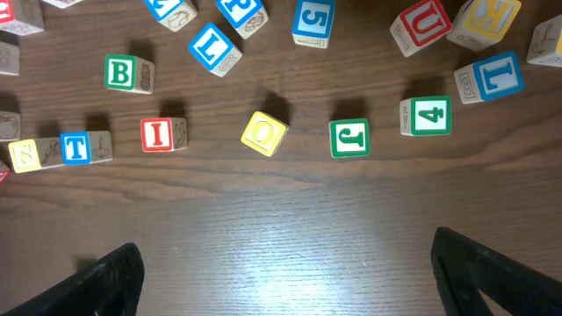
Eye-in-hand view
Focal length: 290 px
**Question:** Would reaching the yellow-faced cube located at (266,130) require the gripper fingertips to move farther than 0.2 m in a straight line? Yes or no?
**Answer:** No.

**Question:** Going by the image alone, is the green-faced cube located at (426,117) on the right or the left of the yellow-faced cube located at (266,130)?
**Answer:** Right.

